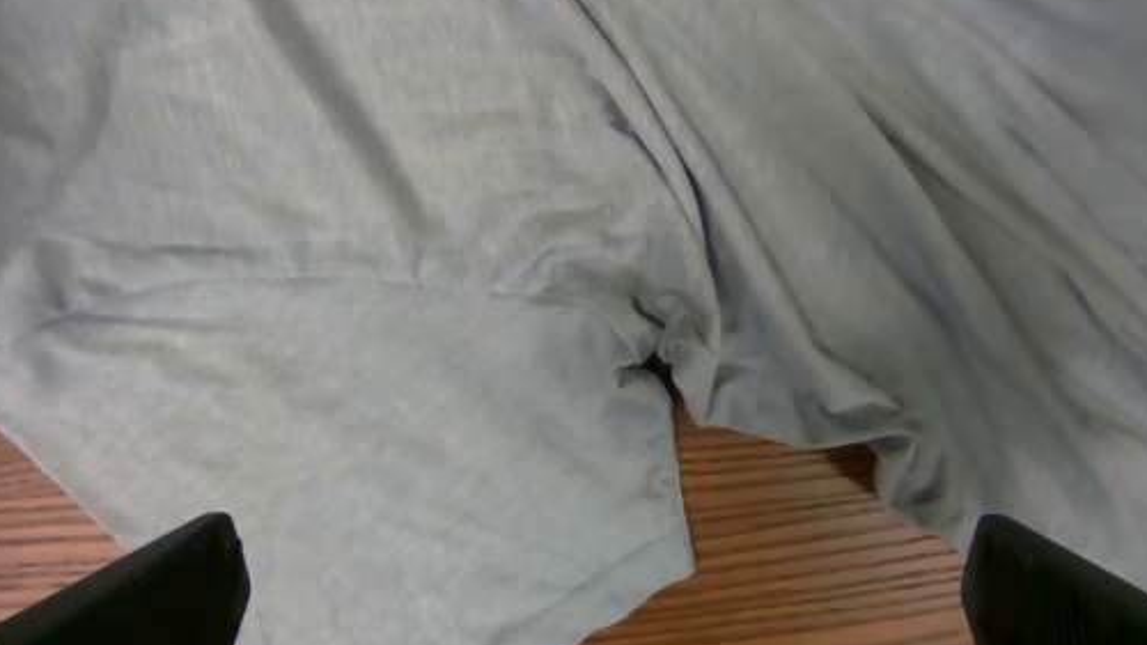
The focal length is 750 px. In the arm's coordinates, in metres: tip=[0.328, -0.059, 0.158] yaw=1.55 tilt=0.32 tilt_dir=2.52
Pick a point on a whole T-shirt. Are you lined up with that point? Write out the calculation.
Whole T-shirt: pixel (393, 148)
Spot straight below the gripper: (518, 293)
Gap right in the image ≈ -0.040 m
Gap up in the image ≈ 0.049 m
Image right, in the arm's axes = (cos(yaw), sin(yaw)) = (cos(1.55), sin(1.55)) = (0.021, 1.000)
Image up, in the arm's axes = (-sin(yaw), cos(yaw)) = (-1.000, 0.021)
Move = gap right × image right + gap up × image up = -0.040 × (0.021, 1.000) + 0.049 × (-1.000, 0.021) = (-0.050, -0.039) m
Target = tip + move = (0.328, -0.059) + (-0.050, -0.039) = (0.278, -0.098) m
Distance to move = √((-0.050)² + (-0.039)²) = 0.063 m
Lined up (within 0.02 m)? 0.063 ≥ 0.02, so no
